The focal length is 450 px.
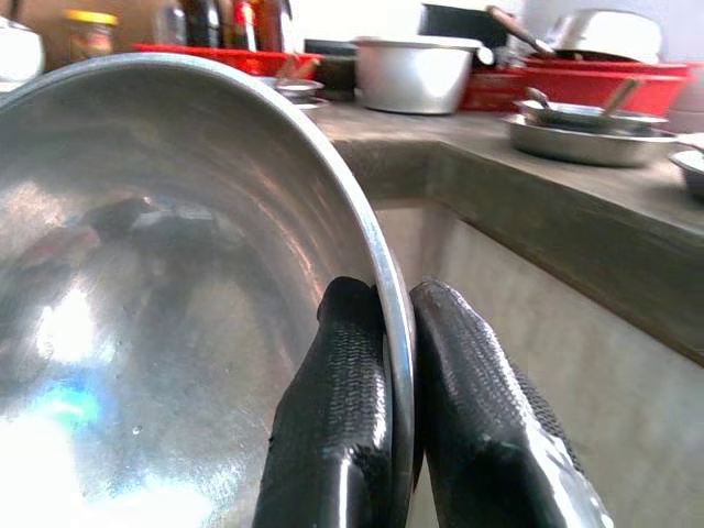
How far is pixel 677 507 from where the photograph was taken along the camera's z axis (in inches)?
15.16

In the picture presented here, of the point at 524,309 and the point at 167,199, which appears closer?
the point at 167,199

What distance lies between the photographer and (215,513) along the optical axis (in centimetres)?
11.5

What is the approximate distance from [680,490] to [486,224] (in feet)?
1.02

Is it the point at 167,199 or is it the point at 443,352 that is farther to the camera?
the point at 167,199

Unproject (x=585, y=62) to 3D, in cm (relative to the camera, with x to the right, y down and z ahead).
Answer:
(38.2, -32.3, 72.9)

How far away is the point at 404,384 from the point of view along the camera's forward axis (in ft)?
0.22

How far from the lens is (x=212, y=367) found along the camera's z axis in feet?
0.42

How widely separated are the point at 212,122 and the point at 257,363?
66 mm

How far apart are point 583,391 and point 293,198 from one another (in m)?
0.46

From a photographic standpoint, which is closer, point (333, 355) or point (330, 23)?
point (333, 355)

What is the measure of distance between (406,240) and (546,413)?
1.749 feet

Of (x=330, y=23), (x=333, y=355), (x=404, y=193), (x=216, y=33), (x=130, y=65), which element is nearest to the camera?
(x=333, y=355)

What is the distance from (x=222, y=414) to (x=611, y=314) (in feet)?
1.31

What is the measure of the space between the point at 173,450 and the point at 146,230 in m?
0.07

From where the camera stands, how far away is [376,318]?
2.98 inches

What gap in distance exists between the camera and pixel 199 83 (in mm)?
104

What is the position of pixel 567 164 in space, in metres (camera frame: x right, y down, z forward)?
(0.240, -0.106, 0.498)

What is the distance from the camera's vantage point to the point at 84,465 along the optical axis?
12.6 centimetres

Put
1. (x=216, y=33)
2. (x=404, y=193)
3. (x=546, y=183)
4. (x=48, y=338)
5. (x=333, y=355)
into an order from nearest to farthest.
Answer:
(x=333, y=355)
(x=48, y=338)
(x=546, y=183)
(x=404, y=193)
(x=216, y=33)

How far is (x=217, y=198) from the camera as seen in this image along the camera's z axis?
0.13 metres

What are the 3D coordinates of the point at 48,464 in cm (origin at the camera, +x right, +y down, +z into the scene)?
(-8.5, 5.7, 12.5)

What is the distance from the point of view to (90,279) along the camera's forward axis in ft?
0.45
